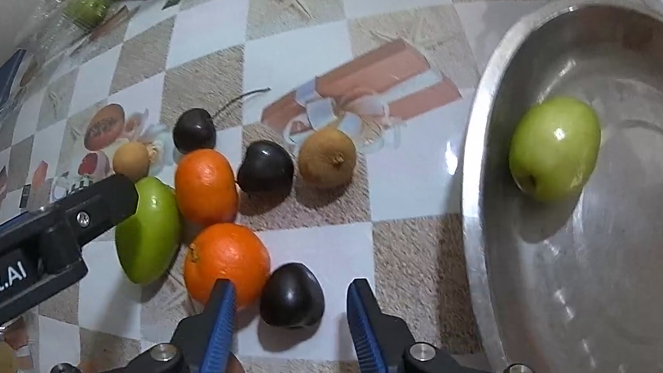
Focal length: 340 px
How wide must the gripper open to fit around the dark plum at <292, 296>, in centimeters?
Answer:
roughly 2.5 cm
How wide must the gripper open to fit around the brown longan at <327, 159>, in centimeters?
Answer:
roughly 2.6 cm
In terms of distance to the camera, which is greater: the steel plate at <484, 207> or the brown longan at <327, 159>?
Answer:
My answer is the brown longan.
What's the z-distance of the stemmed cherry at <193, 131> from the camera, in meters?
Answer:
It's 0.182 m away.
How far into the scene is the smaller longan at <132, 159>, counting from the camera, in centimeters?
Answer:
Depth: 19.6 cm.
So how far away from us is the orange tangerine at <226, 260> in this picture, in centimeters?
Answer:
The orange tangerine at <226, 260> sits about 13.5 cm away.
